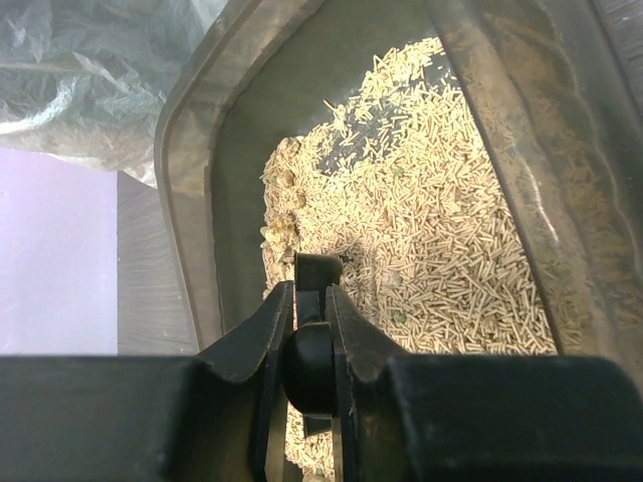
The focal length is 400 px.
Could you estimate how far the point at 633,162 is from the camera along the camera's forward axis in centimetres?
10.9

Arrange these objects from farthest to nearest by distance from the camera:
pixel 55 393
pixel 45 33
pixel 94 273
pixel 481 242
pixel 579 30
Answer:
pixel 94 273 → pixel 45 33 → pixel 481 242 → pixel 579 30 → pixel 55 393

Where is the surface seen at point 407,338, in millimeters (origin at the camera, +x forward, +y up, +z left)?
(209, -50, -49)

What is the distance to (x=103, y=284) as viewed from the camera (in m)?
0.721

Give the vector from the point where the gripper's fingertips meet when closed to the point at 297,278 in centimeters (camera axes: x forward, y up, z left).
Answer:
(5.4, 0.1, 0.7)

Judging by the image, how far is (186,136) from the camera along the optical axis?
0.865 ft

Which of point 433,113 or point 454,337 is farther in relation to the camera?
point 433,113

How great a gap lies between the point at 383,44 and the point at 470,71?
0.160 m

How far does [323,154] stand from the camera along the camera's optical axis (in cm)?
29.2

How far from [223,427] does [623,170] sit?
121 millimetres

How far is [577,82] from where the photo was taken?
4.36 inches

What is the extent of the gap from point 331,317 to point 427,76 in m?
0.179

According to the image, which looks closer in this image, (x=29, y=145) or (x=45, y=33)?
(x=45, y=33)

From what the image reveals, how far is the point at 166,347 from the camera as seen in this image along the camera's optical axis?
513mm

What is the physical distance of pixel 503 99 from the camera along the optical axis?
10.2 cm

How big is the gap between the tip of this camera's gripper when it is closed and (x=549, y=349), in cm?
10.7

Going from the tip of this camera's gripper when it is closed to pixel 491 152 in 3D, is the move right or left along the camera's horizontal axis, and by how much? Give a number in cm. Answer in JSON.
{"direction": "right", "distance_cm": 5.0}

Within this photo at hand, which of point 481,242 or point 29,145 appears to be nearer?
point 481,242

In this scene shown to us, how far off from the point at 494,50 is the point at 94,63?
28.0 cm

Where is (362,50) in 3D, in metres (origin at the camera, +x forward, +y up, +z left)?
(0.252, 0.125, -0.030)

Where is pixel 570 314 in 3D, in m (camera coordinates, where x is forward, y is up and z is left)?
(0.096, -0.017, -0.062)

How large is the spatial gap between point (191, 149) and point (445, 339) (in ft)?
0.670

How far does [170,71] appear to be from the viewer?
30.9cm

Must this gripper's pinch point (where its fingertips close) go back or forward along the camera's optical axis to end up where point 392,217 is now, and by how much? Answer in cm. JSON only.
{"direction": "forward", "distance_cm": 8.4}

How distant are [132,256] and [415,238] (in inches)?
21.30

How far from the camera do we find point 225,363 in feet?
0.250

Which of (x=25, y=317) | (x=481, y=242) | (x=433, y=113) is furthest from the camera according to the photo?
(x=25, y=317)
